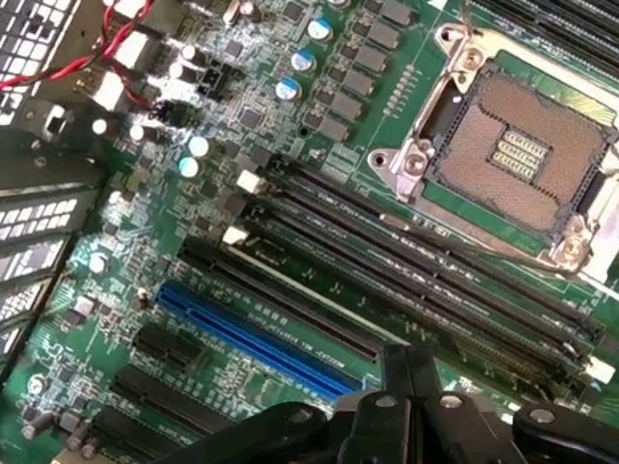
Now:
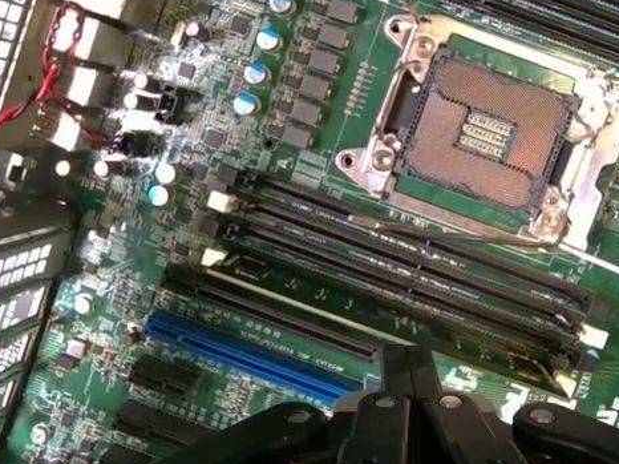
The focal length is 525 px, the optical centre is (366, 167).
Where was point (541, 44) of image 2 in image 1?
[588, 73]
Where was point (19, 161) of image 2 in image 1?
[60, 113]
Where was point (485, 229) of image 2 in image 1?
[505, 247]
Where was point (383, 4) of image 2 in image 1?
[437, 11]
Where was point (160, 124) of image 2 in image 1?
[200, 97]
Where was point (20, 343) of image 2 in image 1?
[30, 293]
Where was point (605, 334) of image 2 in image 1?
[611, 369]
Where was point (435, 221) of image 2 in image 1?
[456, 232]
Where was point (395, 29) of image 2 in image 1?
[445, 37]
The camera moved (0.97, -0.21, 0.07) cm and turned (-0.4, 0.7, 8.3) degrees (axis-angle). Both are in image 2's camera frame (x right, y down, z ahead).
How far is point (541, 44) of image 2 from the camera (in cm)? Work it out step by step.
Same point in image 1: (588, 73)
Lens distortion: small
Corrected for the turn = (588, 73) rotated by (0.4, -0.7, -8.3) degrees = (565, 39)
Parallax in x = 565 - 541 = 24 px
Pixels from centre = 565 - 366 = 199 px
Depth = (focal length · move right - pixels from centre · move ahead) / parallax = (525 · 0.97 - 199 · 0.07) / 24 = (509.25 - 13.93) / 24 = 495.32 / 24 = 20.6 cm
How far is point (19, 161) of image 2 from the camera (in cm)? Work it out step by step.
Same point in image 1: (60, 113)
Lens distortion: small
Corrected for the turn = (60, 113) rotated by (0.4, -0.7, -8.3) degrees = (46, 154)
Parallax in x = 46 - 19 = 27 px
Pixels from centre = 46 - 366 = -320 px
Depth = (focal length · move right - pixels from centre · move ahead) / parallax = (525 · 0.97 - (-320) · 0.07) / 27 = (509.25 - (-22.4)) / 27 = 531.65 / 27 = 19.7 cm
